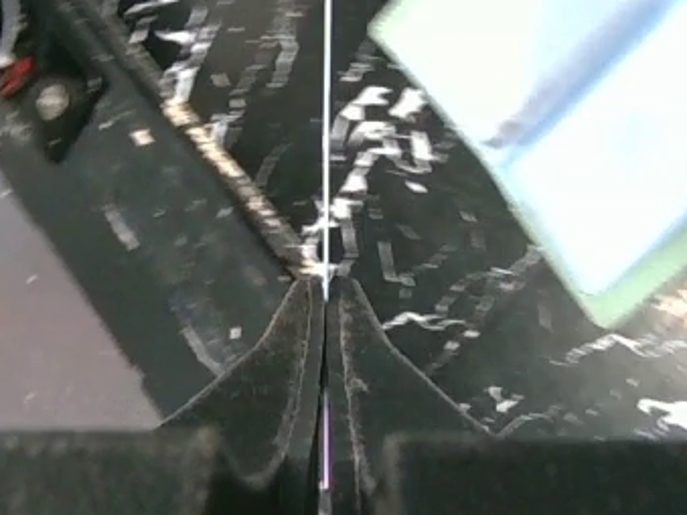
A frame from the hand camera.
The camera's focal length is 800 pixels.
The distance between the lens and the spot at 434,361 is 13.6in.
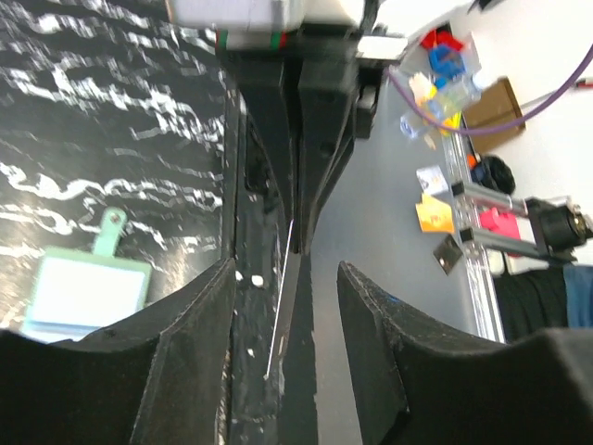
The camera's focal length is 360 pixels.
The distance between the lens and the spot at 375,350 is 3.3in.
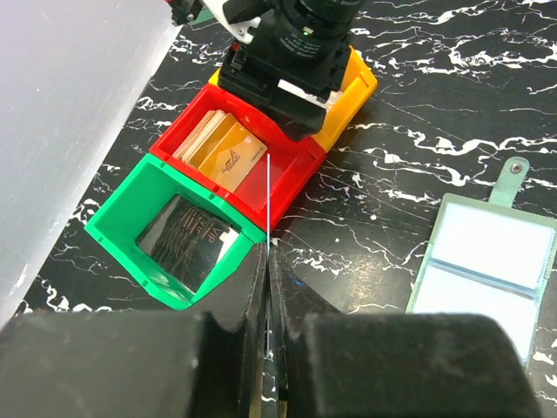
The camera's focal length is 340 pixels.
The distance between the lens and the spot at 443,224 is 13.6in.
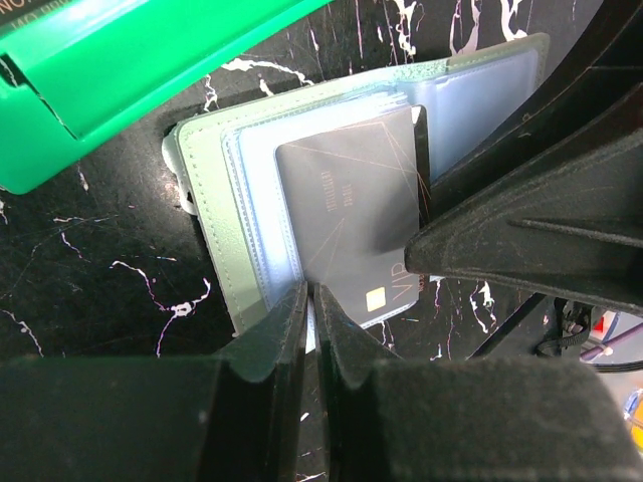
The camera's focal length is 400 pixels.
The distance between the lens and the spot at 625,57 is 4.8in.
